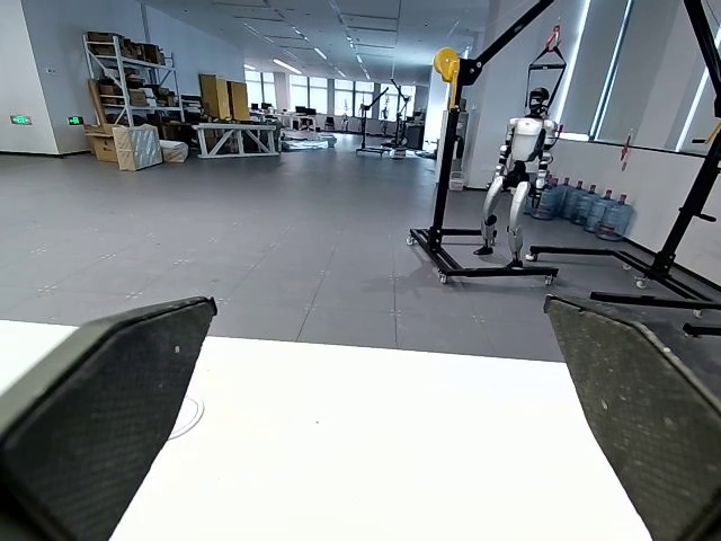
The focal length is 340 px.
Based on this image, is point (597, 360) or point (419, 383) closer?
point (597, 360)

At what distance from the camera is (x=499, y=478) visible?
303 millimetres

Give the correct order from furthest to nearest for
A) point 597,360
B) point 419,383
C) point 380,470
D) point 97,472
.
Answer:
1. point 419,383
2. point 380,470
3. point 597,360
4. point 97,472

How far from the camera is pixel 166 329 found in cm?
7.6

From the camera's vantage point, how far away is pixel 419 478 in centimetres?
29.8

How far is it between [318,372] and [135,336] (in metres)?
0.354

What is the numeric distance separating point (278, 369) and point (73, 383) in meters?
0.371

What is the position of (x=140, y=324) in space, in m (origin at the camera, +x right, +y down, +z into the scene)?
(-0.046, 0.007, 0.068)

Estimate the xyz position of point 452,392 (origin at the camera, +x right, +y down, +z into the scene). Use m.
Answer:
(0.091, 0.122, 0.394)

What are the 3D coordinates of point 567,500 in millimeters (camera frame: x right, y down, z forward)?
(163, 181, 288)

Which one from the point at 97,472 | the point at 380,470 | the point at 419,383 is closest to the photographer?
the point at 97,472

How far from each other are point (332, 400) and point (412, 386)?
0.095 metres

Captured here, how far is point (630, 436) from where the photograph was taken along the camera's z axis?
0.067 meters

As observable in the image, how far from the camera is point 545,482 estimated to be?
302mm

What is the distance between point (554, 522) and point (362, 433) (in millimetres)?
173

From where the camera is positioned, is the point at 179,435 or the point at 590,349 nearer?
the point at 590,349

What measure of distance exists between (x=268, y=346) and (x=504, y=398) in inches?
11.58

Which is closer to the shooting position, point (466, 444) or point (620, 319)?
point (620, 319)

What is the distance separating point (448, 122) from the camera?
2.167m

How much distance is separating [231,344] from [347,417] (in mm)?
192

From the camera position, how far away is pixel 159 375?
0.240 ft

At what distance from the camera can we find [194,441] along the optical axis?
0.314 m

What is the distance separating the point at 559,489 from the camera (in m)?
0.297
